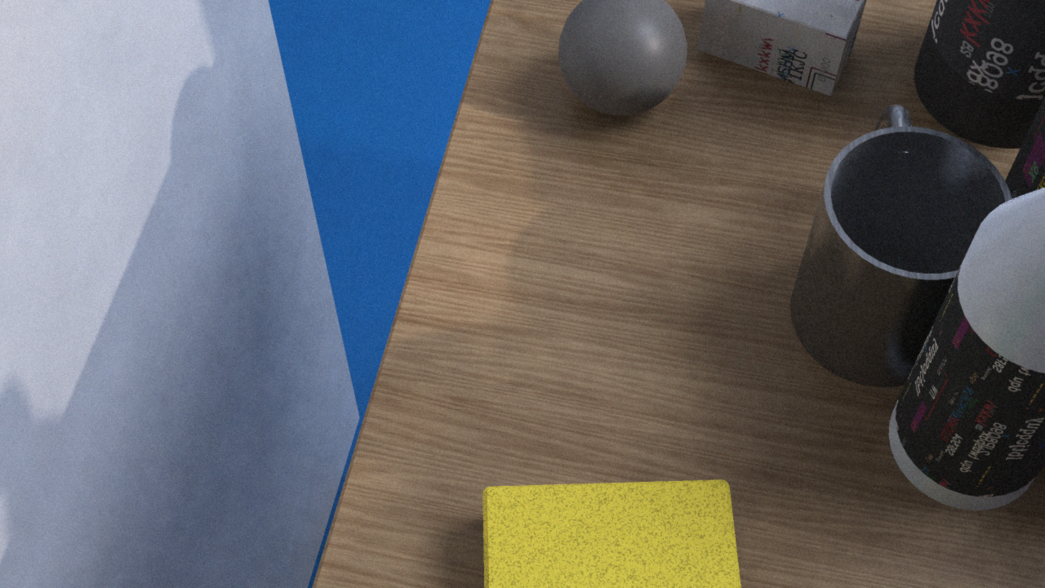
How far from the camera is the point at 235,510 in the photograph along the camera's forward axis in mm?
1197

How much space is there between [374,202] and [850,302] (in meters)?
1.179

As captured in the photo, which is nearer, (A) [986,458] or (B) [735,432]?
(A) [986,458]

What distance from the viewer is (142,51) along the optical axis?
33.12 inches

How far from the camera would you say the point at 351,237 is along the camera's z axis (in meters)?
1.740

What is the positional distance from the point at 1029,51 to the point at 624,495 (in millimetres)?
295

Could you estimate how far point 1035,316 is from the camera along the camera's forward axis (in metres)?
0.526

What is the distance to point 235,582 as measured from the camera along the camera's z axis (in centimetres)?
123.6

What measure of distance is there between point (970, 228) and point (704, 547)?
0.649 ft

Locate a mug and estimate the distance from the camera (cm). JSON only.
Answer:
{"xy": [901, 224], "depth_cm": 70.5}

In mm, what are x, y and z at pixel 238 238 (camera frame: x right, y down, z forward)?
(-211, -42, 1078)

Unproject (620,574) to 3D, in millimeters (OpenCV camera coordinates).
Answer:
(41, 117, 603)

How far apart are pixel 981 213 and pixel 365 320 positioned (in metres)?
1.098

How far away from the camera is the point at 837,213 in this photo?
2.258 feet

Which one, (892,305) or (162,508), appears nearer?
(892,305)

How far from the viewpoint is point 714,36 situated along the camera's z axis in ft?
2.564

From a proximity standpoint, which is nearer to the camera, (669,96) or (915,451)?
(915,451)

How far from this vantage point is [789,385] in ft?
2.254
